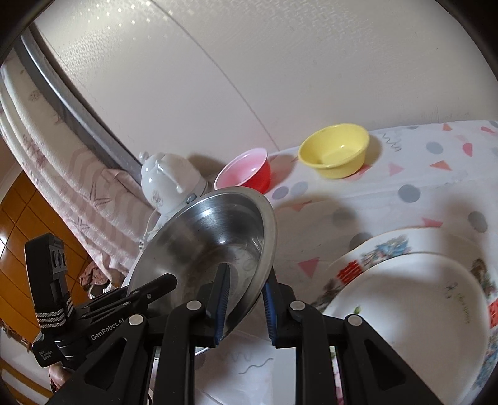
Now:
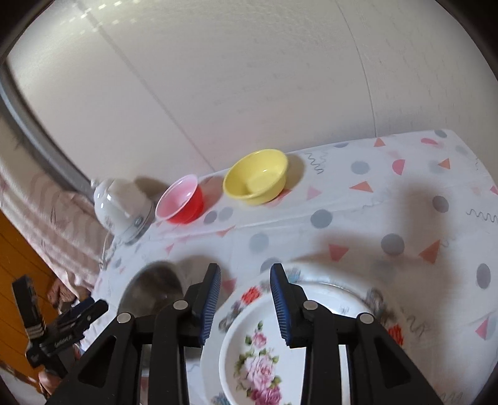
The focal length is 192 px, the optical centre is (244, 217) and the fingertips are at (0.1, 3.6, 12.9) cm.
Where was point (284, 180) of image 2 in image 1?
[364, 156]
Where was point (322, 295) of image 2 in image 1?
[431, 267]
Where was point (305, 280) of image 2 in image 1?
[413, 252]
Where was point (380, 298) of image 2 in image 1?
[484, 270]
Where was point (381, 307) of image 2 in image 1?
[485, 278]
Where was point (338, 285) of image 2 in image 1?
[448, 256]
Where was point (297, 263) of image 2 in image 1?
[403, 232]
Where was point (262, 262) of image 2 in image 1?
[351, 238]
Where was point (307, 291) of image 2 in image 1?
[414, 264]
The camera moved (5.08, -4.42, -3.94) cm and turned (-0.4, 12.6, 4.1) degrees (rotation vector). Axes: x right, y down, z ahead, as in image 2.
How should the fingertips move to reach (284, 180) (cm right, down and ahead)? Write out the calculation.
Match in image 1: (364, 156)
Lens distortion: too large to triangulate
Depth ≈ 29.0 cm
Right of the camera ≈ 6.2 cm
Down from the camera ≈ -5.7 cm
Offset = (right, down, depth) - fingertips = (6.2, -5.7, 29.0) - (0.1, 3.6, 12.9) = (6.1, -9.3, 16.1) cm
If I closed now, would that point be between the fingertips? no
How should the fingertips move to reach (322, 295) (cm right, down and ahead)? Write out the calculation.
Match in image 1: (431, 267)
Lens distortion: noticeable, but triangulation still works here
With the camera's turn undone = (431, 267) rotated by (0.4, -12.6, -4.1) degrees = (365, 248)
Shift in y = 248 - 295 = -47 px
Pixels from centre = 248 - 217 = 31 px
Depth = (focal length × move down - pixels from centre × move ahead) / shift = (192 × (-4.42) - 31 × (-3.94)) / (-47) = (-848.64 - (-122.14)) / (-47) = -726.5 / (-47) = 15.5 cm
Right of the camera ≈ 7.1 cm
Down from the camera ≈ 7.2 cm
Offset = (right, down, depth) - fingertips = (7.1, 7.2, 15.5) - (0.1, 3.6, 12.9) = (7.0, 3.6, 2.6) cm
If I closed now, would that point be between the fingertips? no
